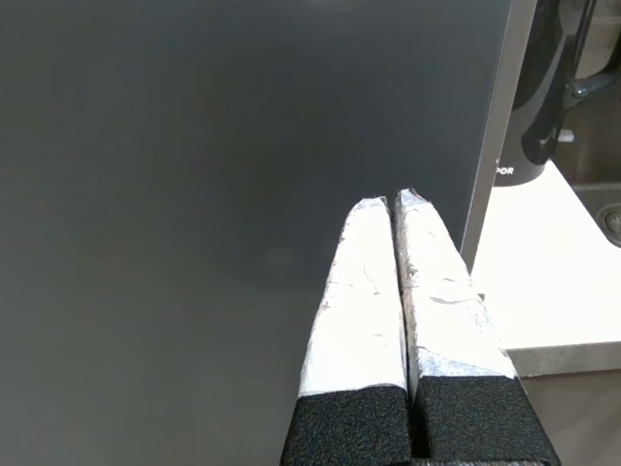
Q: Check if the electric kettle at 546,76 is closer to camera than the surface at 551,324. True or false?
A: False
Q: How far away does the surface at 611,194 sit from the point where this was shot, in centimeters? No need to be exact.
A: 89
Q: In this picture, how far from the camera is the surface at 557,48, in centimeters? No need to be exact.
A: 46
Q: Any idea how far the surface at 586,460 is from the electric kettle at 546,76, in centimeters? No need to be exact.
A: 43
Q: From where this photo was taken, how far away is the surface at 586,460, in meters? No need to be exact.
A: 0.57
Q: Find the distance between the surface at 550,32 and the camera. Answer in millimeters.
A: 451
